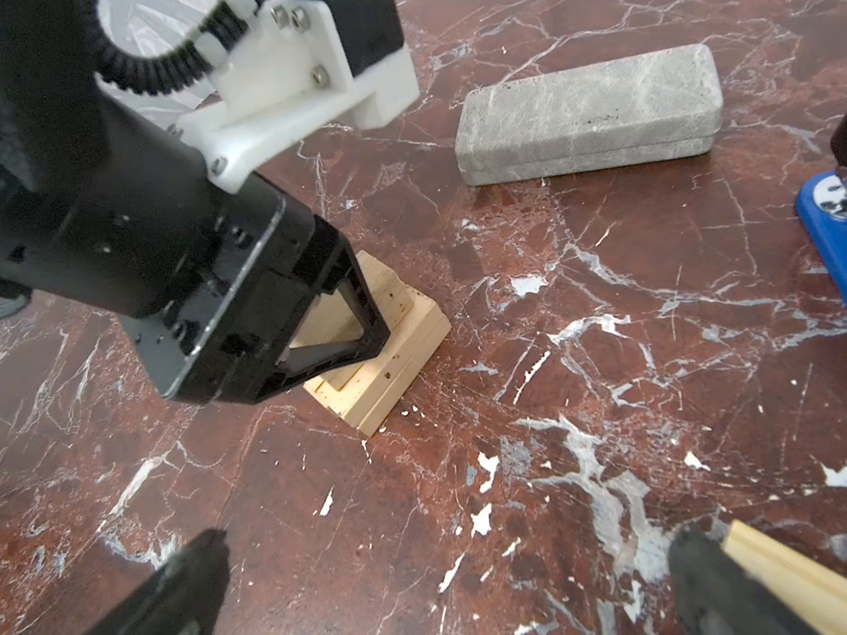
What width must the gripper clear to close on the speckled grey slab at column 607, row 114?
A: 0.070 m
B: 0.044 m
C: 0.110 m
A: 0.070 m
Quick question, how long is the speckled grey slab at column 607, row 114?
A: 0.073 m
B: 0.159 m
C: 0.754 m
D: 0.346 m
B: 0.159 m
